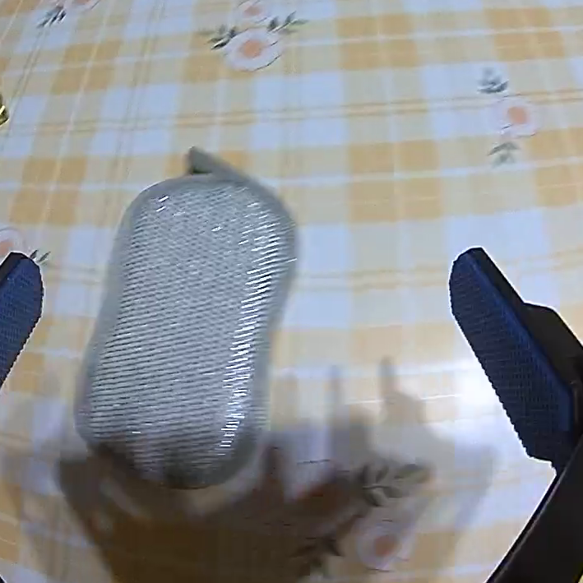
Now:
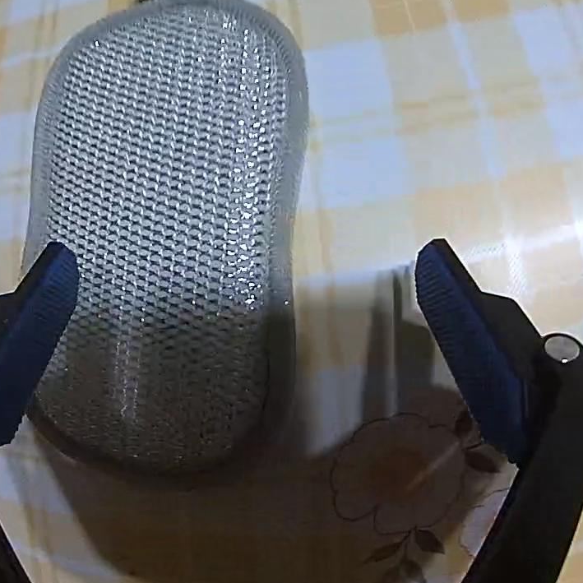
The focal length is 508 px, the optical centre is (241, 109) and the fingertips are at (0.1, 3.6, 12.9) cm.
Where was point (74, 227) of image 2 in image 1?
[134, 323]
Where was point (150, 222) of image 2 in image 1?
[183, 328]
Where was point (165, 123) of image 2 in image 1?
[202, 264]
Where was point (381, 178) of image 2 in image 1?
[335, 322]
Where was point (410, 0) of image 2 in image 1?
[376, 201]
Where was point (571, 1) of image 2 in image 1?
[489, 212]
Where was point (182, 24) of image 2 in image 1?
[223, 198]
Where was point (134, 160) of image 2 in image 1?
[178, 284]
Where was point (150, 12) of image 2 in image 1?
[202, 184]
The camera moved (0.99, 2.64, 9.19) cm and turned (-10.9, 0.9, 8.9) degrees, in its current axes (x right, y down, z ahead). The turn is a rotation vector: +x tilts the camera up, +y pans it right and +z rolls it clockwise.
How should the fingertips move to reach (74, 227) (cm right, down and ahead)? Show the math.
In image 1: (134, 323)
Lens distortion: significant, but it mostly cancels in the depth
With the camera's turn undone = (134, 323) rotated by (10.9, -0.9, -8.9) degrees = (158, 231)
Parallax in x = 158 - 74 = 84 px
Pixels from centre = 158 - 241 = -83 px
Depth = (focal length · move right - pixels from centre · move ahead) / parallax = (508 · 0.99 - (-83) · 9.19) / 84 = (502.92 - (-762.77)) / 84 = 1265.69 / 84 = 15.1 cm
Right of the camera ≈ -5.3 cm
Down from the camera ≈ 3.7 cm
From the fingertips = (right, down, depth) - fingertips = (-5.3, 3.7, 15.1) - (0.1, 3.6, 12.9) = (-5.4, 0.1, 2.2) cm
Between the fingers? no
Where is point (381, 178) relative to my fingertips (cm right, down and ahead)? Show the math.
In image 1: (335, 322)
Lens distortion: too large to triangulate
Estimated depth ≈ 14.9 cm
Right of the camera ≈ 4.3 cm
Down from the camera ≈ 2.1 cm
From the fingertips = (right, down, depth) - fingertips = (4.3, 2.1, 14.9) - (0.1, 3.6, 12.9) = (4.2, -1.5, 2.0) cm
Between the fingers? no
